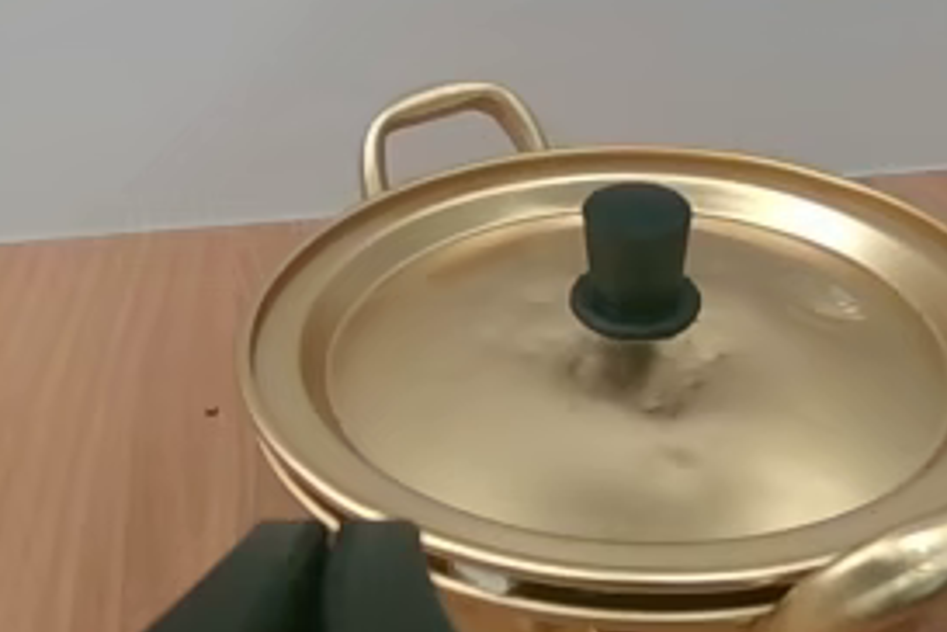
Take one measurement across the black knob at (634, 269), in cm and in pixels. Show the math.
Physical size ≈ 3.3 cm
Endpoints: (634, 182), (634, 342)
Size in the image = 342 - 182 = 160 px
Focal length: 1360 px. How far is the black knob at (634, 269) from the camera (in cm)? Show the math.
Depth = focal length × physical size / size in the image = 1360 × 3.3 / 160 = 28.1 cm
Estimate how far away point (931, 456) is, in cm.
25.4
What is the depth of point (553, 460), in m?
0.252
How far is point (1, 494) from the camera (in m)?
0.366
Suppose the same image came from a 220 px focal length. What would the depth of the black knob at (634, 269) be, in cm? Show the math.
Depth = focal length × physical size / size in the image = 220 × 3.3 / 160 = 4.5 cm
